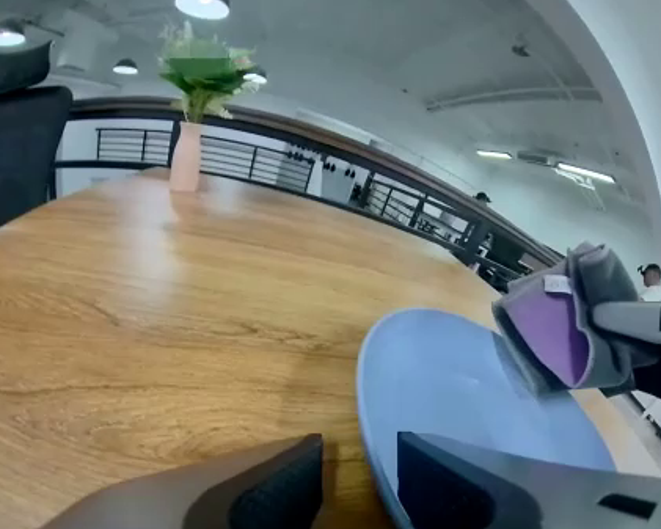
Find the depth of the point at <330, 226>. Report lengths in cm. ~52.5cm.
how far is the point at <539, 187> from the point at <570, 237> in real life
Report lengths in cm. ~134.7cm.
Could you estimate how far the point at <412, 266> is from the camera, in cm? ~47.0cm.
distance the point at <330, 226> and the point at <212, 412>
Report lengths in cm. ~45.5cm.
